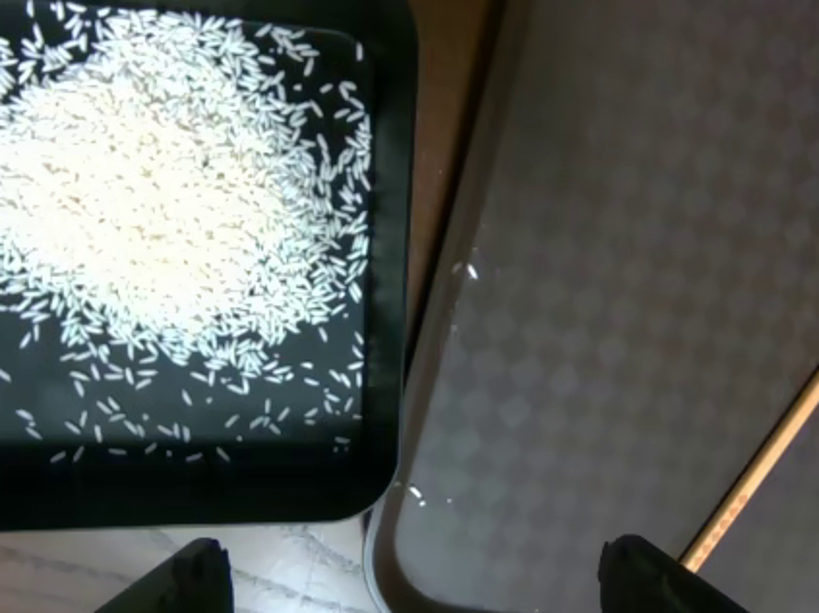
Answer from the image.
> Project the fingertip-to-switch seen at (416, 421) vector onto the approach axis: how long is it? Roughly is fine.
I don't see a switch.
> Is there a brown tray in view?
yes
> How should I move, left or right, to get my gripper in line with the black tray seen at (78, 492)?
Left, judging by the image.
